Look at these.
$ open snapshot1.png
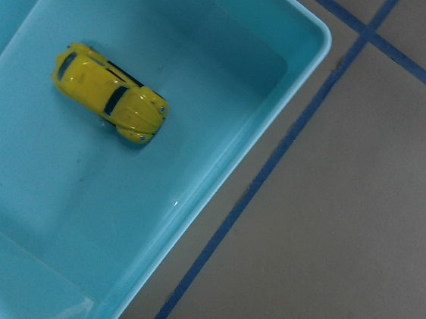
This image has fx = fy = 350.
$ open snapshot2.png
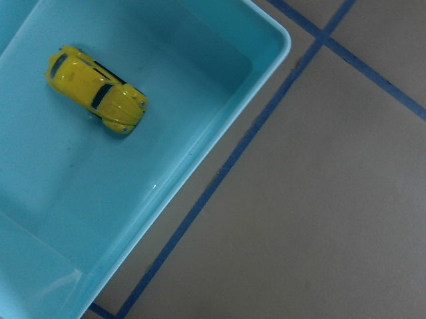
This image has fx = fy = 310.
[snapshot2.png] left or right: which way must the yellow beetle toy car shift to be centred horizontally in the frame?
right
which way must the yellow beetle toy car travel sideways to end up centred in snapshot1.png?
right
